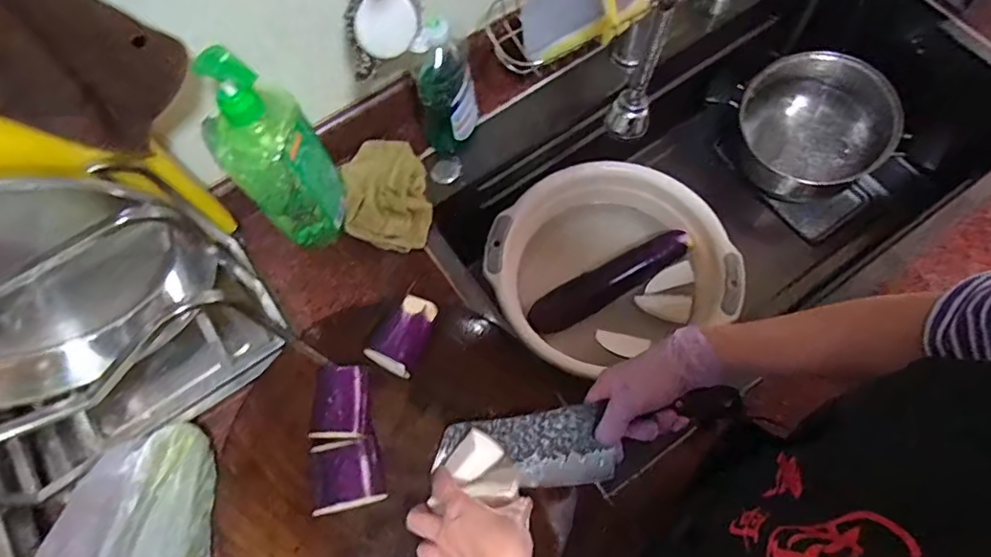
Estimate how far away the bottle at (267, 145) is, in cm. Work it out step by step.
Edges: (198, 54), (337, 238)
Real size ≈ 22.8 cm
Size in the image = √((337 - 198)² + (238 - 54)²) = 231 px
Focal length ≈ 570 px
Distance = focal length × real size / size in the image = 570 × 22.8 / 231 = 56.3 cm
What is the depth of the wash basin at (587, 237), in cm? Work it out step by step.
Edges: (498, 306), (717, 217)
Real size ≈ 32.8 cm
Size in the image = √((717 - 498)² + (306 - 217)²) = 236 px
Distance = focal length × real size / size in the image = 570 × 32.8 / 236 = 79.2 cm
